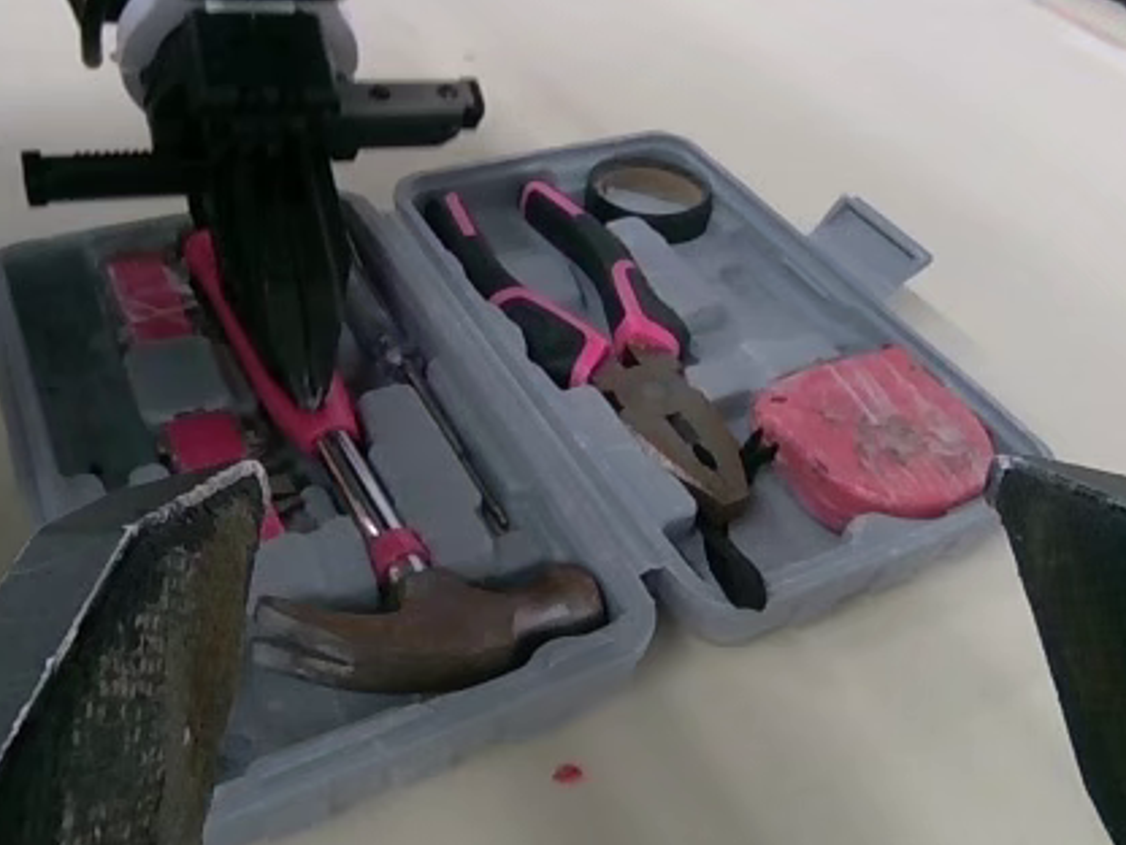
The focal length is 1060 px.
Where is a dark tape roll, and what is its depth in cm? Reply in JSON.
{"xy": [650, 188], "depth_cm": 37.6}
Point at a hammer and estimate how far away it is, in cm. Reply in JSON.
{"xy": [447, 635], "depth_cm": 22.8}
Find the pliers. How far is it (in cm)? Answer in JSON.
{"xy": [632, 364], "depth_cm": 30.5}
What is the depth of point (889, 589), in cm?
26.2
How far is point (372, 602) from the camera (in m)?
0.240
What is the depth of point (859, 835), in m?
0.215
